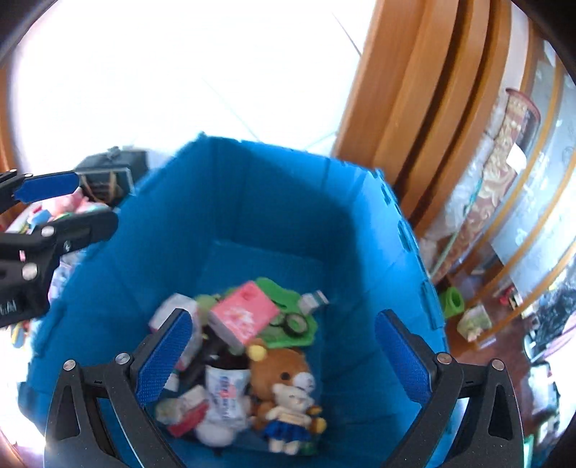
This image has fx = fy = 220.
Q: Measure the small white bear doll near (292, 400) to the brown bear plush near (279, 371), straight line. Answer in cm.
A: Between the small white bear doll near (292, 400) and the brown bear plush near (279, 371), the distance is 6.3 cm.
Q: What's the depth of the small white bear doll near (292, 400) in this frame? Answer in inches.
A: The estimated depth of the small white bear doll near (292, 400) from the camera is 9.8 in.
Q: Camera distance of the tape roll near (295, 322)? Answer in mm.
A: The range from the camera to the tape roll near (295, 322) is 453 mm.
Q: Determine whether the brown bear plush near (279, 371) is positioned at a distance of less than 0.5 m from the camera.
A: yes
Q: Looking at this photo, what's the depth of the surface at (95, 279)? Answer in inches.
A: The estimated depth of the surface at (95, 279) from the camera is 6.7 in.
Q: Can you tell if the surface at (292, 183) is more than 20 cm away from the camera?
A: yes
